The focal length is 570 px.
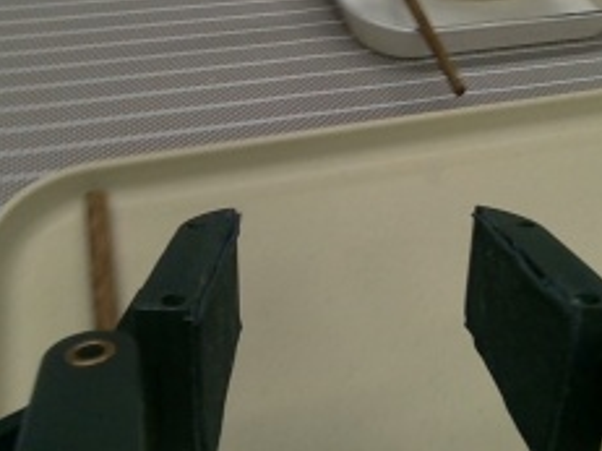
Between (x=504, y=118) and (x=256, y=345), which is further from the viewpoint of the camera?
(x=504, y=118)

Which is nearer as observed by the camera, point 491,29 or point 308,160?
point 308,160

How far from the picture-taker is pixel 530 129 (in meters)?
0.220

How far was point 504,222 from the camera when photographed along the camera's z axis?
0.094 metres

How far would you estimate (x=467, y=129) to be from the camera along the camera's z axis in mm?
213

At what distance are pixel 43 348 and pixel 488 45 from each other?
0.726 feet

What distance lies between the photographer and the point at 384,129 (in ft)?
0.666

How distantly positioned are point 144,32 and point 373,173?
0.428 ft

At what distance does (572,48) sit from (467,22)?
5.1 cm

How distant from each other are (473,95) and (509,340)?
17.6cm

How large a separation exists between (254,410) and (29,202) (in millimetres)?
93

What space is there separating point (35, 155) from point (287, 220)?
9.5cm

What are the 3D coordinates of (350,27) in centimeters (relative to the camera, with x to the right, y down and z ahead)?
(2.3, -9.0, 25.7)

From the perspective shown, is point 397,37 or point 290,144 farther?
point 397,37

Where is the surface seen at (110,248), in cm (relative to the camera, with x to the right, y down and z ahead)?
(-5.7, 0.7, 17.0)

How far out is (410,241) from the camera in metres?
0.184

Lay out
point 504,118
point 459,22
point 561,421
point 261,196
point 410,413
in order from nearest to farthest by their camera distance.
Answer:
1. point 561,421
2. point 410,413
3. point 261,196
4. point 504,118
5. point 459,22

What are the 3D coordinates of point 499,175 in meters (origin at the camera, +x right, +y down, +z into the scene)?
(0.072, -0.018, 0.206)

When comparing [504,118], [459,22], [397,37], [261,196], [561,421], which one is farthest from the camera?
[459,22]

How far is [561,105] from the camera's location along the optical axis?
22.0 centimetres

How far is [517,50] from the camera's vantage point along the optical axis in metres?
0.265

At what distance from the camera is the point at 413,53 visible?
0.250m

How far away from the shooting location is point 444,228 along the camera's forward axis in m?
0.189
